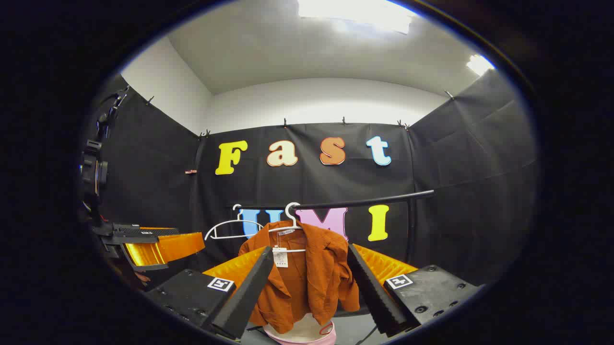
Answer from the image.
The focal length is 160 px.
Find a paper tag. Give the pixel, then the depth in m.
(279,256), 0.454 meters
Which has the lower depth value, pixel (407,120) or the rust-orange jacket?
That's the rust-orange jacket.
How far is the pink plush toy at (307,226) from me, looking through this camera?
This image doesn't seem to have a pink plush toy in it.
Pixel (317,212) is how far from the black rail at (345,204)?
The distance is about 0.606 meters.
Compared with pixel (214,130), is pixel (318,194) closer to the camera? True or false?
True
